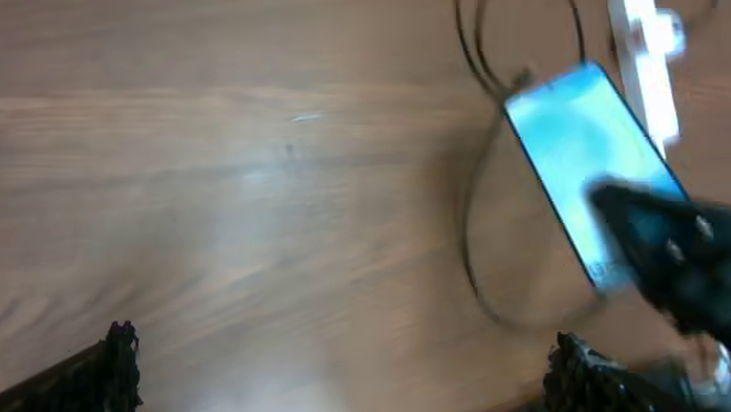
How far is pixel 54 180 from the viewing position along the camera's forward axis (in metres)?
0.339

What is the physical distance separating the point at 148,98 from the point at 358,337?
11.50 inches

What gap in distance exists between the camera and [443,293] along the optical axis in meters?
0.465

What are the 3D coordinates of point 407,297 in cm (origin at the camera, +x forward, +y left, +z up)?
(44.9, -4.2, -9.3)

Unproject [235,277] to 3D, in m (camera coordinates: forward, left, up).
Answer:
(0.387, 0.117, -0.064)

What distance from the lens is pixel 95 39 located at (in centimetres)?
35.9

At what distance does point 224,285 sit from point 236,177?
0.097m

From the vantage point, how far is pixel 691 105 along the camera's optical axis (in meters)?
0.650

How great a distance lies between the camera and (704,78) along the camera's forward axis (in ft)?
2.190

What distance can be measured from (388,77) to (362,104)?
0.143ft

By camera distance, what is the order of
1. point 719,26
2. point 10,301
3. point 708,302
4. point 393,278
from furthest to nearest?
point 719,26, point 393,278, point 10,301, point 708,302

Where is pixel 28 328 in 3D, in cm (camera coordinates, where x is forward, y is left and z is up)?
(32.5, 26.1, -9.5)

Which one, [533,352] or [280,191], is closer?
[280,191]

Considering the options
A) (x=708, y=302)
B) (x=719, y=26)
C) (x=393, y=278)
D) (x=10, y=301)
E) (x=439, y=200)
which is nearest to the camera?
(x=708, y=302)

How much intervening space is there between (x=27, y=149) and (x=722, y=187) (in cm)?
86.4

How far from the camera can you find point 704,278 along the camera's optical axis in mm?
245

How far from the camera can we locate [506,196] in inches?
19.98

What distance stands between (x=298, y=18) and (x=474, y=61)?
0.207m

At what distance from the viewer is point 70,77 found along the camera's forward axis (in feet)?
1.146

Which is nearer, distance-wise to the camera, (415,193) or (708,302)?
(708,302)

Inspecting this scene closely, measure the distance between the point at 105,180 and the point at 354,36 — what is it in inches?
10.82

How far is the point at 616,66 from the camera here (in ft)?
1.952
